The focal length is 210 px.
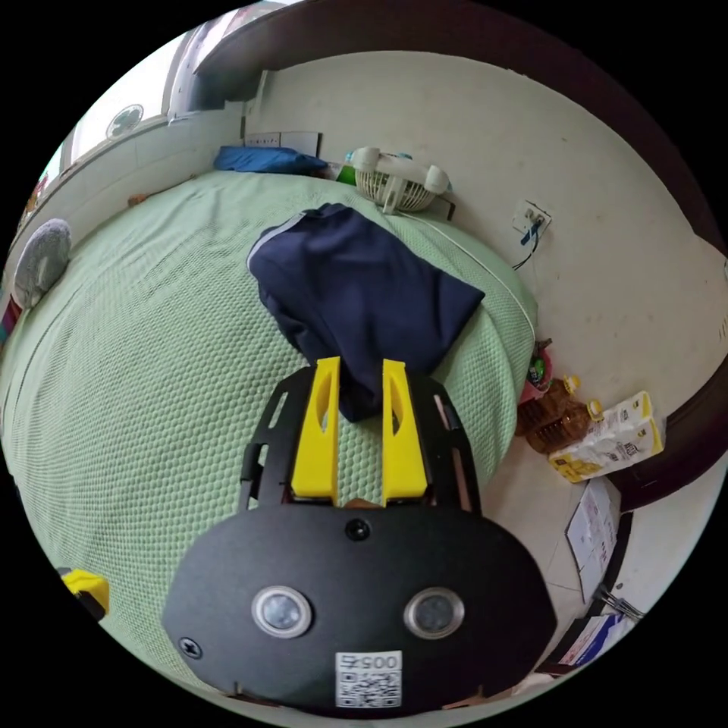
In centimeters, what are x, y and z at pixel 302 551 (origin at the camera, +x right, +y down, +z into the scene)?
(-1.6, 4.5, 3.9)

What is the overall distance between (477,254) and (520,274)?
0.960 feet

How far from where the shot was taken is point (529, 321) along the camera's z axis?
0.381 m

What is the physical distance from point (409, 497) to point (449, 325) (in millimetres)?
233

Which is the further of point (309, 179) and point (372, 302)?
point (309, 179)

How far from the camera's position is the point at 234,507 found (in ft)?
0.400

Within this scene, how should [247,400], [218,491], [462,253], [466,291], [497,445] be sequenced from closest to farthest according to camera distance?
[218,491] < [247,400] < [497,445] < [466,291] < [462,253]

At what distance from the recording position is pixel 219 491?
0.409 feet

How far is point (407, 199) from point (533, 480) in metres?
1.256

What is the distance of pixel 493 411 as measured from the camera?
0.235 m

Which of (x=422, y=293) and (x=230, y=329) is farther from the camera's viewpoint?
(x=422, y=293)

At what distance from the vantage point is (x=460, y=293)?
28.5 centimetres

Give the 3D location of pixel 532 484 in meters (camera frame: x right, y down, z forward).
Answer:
(0.806, 0.564, 0.747)

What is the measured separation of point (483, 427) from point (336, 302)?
21.6 cm

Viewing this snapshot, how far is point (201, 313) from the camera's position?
197 mm

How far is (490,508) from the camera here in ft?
2.167

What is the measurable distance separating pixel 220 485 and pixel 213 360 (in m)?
0.116

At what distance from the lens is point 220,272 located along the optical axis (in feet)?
0.783

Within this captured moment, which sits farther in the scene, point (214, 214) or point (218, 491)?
point (214, 214)

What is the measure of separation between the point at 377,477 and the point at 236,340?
0.188 meters

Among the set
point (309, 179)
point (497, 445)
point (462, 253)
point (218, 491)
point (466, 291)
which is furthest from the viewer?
point (309, 179)

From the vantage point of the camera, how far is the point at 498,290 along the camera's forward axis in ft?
1.225

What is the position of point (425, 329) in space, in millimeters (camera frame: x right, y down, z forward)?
(66, -44, 234)
